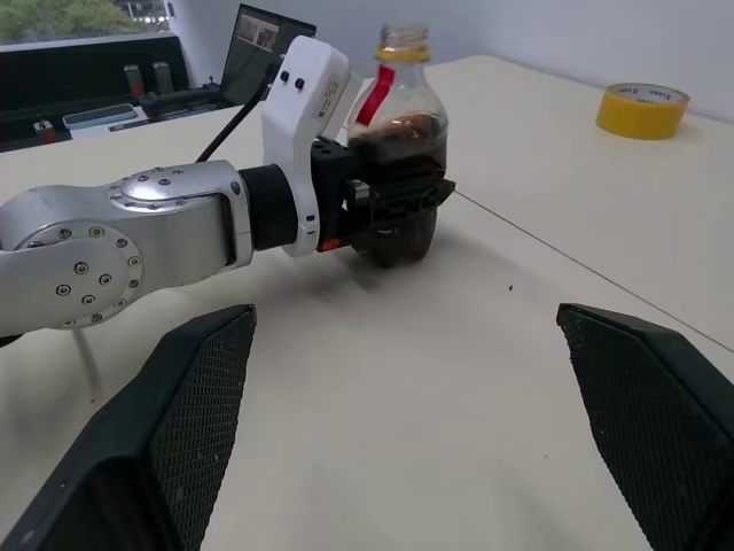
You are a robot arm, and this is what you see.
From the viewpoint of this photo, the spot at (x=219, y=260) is 0.232 m away.
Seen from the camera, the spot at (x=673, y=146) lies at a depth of 0.467 m.
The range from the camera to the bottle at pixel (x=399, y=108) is 0.247 m.
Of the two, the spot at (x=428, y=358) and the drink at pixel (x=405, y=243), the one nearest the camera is the spot at (x=428, y=358).
